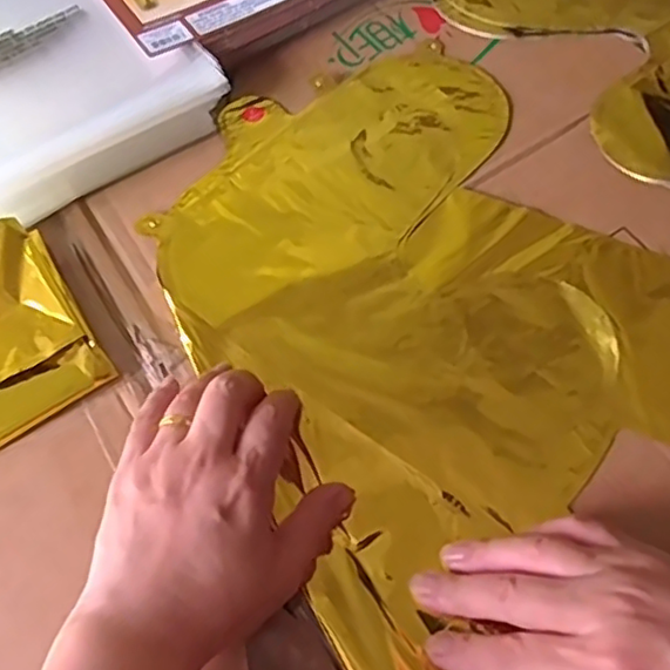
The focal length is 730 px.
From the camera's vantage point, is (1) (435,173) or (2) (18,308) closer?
(2) (18,308)

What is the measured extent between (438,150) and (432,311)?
0.117m

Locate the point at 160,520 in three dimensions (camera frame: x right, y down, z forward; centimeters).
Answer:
(-7.4, 7.8, 31.3)

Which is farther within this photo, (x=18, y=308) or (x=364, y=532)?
(x=18, y=308)

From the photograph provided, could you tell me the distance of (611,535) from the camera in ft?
1.073

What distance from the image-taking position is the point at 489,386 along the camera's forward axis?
1.293 ft

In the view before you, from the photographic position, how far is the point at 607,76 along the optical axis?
0.487 meters

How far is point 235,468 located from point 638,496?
0.660ft

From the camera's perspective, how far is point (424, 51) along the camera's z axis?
51.3 centimetres

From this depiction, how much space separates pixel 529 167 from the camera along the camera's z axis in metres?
0.455

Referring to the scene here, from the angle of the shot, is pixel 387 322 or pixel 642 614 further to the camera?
pixel 387 322

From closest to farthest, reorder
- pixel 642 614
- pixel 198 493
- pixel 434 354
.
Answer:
pixel 642 614 < pixel 198 493 < pixel 434 354

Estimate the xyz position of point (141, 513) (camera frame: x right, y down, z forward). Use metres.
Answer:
(-0.084, 0.077, 0.318)

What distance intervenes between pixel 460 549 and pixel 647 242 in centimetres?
21.4

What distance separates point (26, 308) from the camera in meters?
0.413

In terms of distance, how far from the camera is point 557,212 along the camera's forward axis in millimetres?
444

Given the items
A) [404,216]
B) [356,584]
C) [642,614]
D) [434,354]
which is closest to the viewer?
[642,614]

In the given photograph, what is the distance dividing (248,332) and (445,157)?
0.561 ft

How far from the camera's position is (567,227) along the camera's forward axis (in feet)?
1.434

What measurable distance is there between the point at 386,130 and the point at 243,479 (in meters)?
0.261

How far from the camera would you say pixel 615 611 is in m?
0.291

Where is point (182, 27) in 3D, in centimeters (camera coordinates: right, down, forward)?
(-10.4, -21.0, 48.4)

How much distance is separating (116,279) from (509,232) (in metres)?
0.238
